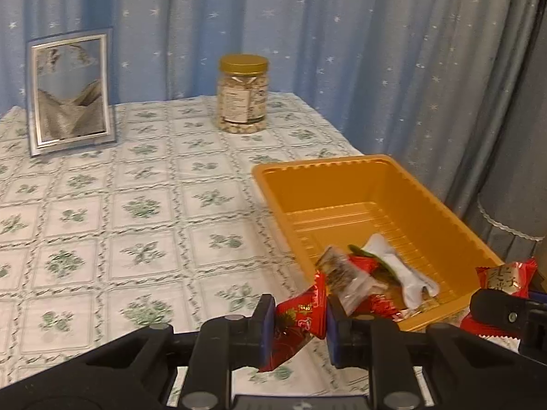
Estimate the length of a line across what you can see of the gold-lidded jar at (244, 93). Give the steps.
Real span: about 9.3 cm
Edges: (217, 92), (267, 95)
Span in the image = sqrt((267 - 217)^2 + (95 - 92)^2) = 50 px
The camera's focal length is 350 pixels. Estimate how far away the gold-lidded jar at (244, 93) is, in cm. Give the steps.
Depth = focal length * real span / span in the image = 350 * 9.3 / 50 = 65.1 cm
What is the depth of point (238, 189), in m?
0.486
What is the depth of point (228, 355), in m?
0.080
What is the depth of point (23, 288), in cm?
28.8
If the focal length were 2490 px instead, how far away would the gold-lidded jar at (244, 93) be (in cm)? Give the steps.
Depth = focal length * real span / span in the image = 2490 * 9.3 / 50 = 463.1 cm
